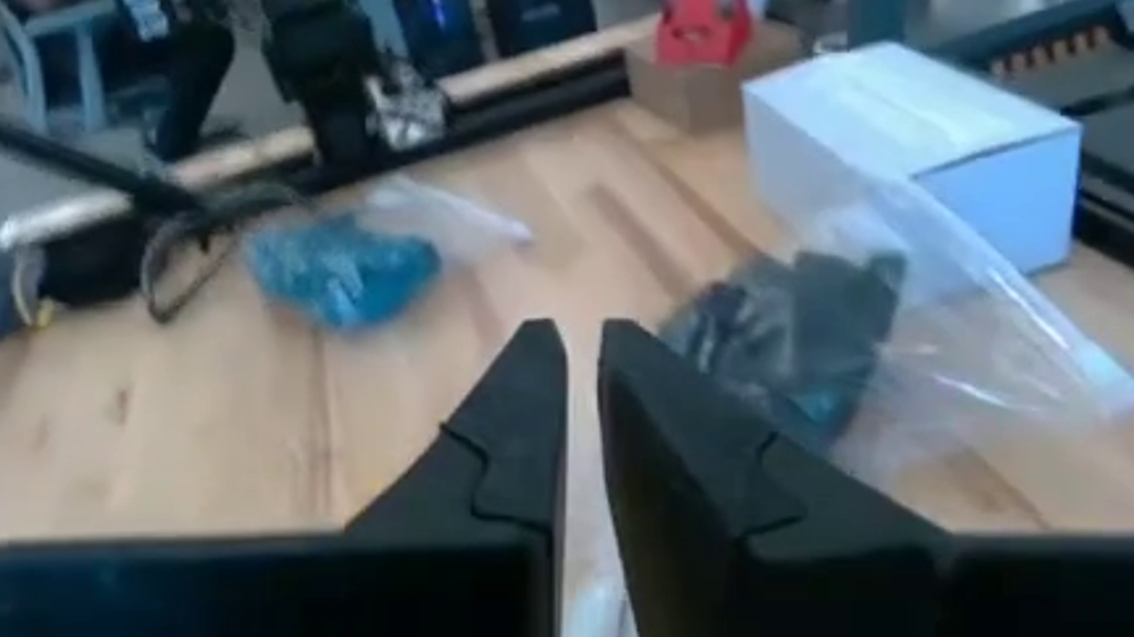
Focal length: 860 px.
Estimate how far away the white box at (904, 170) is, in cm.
44.8
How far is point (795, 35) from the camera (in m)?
0.655
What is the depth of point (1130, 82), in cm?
206.8
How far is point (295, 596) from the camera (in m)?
0.036
